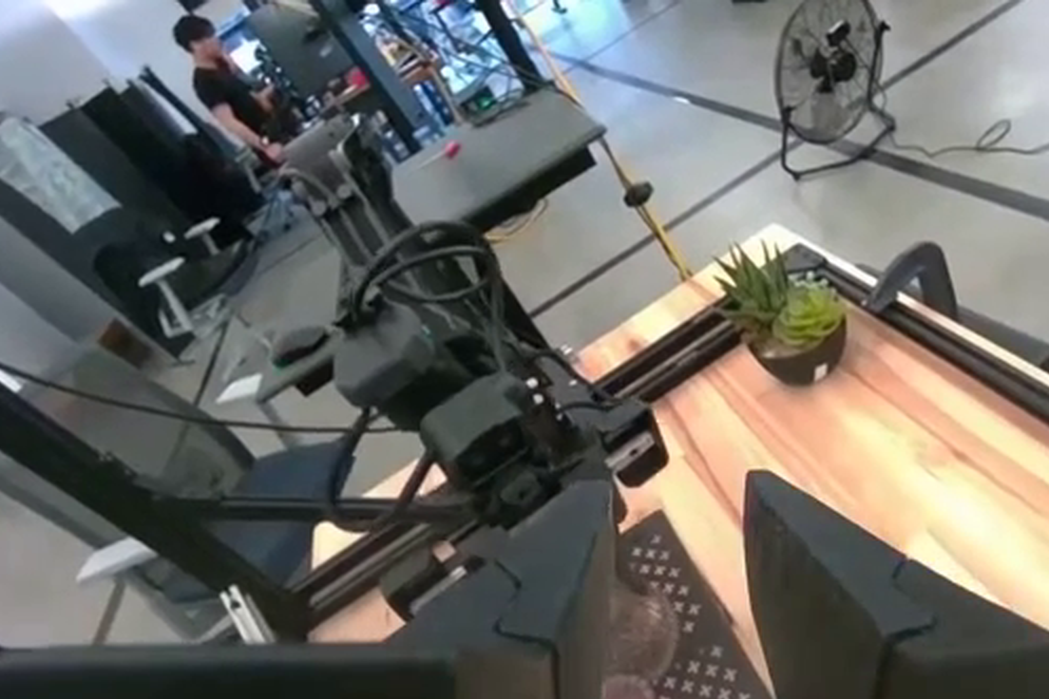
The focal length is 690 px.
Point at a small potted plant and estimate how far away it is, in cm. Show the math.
Location: (784, 309)
Edges: (752, 353), (805, 274)
Size in the image = √((805 − 752)² + (353 − 274)²) = 95 px
Physical size ≈ 9.6 cm
Distance from the camera = focal length × physical size ÷ size in the image = 690 × 9.6 ÷ 95 = 69.7 cm
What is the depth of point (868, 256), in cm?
223.0
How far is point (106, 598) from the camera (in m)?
2.886
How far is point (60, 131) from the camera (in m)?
4.177
